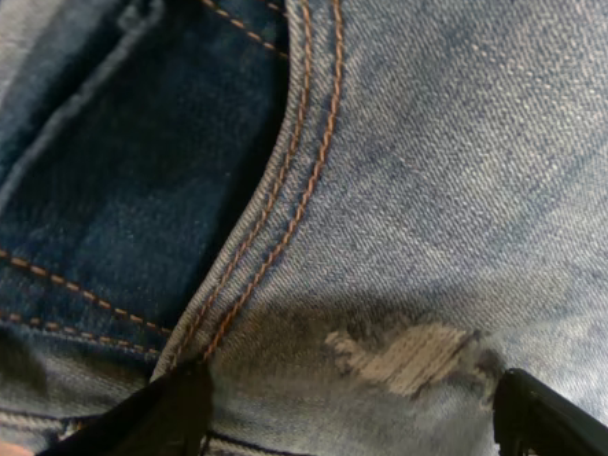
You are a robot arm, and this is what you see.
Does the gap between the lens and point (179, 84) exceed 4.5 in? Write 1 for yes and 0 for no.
0
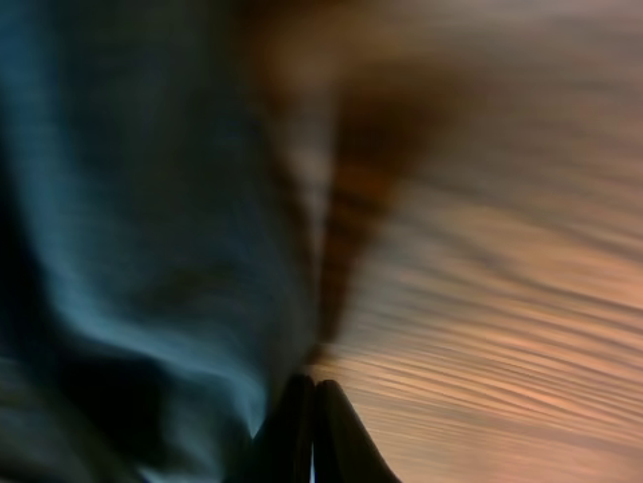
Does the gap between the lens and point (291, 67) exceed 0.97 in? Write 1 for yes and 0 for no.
1
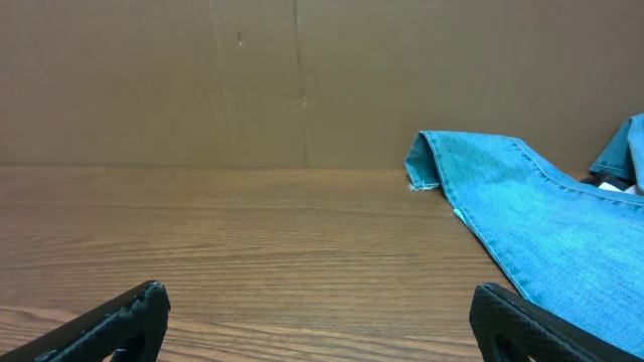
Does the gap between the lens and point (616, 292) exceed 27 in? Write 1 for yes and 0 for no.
0
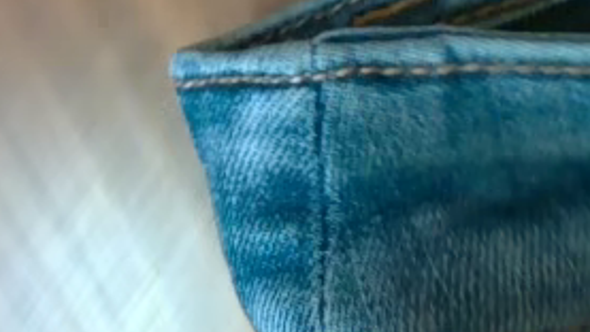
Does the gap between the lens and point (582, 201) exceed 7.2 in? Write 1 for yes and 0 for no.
0
